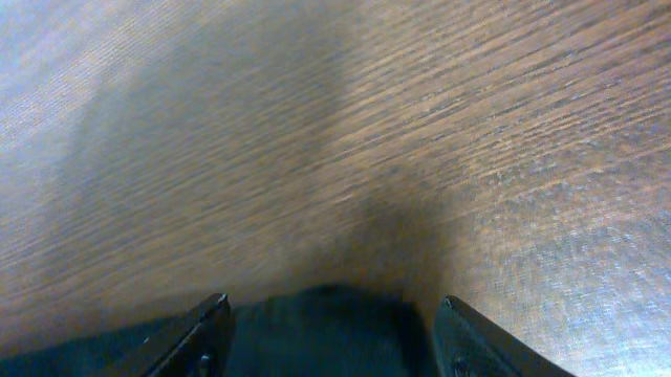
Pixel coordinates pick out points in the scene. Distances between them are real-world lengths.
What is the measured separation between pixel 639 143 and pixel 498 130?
37 mm

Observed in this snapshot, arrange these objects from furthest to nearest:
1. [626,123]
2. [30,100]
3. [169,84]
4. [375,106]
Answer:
1. [30,100]
2. [169,84]
3. [375,106]
4. [626,123]

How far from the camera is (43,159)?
0.197m

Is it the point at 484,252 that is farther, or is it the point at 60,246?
the point at 60,246

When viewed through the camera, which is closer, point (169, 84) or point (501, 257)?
point (501, 257)

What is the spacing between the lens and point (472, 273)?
0.107 m

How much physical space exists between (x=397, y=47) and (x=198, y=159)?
9.8cm

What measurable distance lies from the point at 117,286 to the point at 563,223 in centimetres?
18.4

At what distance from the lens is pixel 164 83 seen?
17.1 centimetres

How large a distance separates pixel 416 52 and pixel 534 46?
3.8cm

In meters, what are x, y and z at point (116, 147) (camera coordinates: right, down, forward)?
(-0.112, -0.021, 0.176)

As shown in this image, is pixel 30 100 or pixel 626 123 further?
pixel 30 100

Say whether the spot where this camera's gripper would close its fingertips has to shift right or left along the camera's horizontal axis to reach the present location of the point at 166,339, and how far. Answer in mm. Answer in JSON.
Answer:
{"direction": "left", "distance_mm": 32}

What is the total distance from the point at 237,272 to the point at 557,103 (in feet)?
0.424

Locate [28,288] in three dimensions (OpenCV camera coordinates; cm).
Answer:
(-16.5, 5.5, 18.3)

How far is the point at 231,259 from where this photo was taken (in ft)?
0.459

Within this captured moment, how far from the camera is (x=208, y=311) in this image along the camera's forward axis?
0.081 meters

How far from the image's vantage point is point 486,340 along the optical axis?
0.220 ft

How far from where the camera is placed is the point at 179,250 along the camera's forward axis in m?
0.150

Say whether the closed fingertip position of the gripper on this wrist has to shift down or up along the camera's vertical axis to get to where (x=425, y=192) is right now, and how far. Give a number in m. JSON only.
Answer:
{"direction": "up", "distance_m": 0.033}

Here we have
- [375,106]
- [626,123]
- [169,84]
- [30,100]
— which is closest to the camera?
[626,123]

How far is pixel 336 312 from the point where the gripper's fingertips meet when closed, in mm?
27

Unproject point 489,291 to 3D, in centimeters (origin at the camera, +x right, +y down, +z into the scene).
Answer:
(4.8, 3.2, 10.5)

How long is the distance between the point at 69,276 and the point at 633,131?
243 millimetres

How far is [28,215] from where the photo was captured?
19.4 centimetres

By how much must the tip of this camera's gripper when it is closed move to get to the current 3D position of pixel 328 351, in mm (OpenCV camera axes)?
(-1, 22, 23)

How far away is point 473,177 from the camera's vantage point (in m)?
0.112
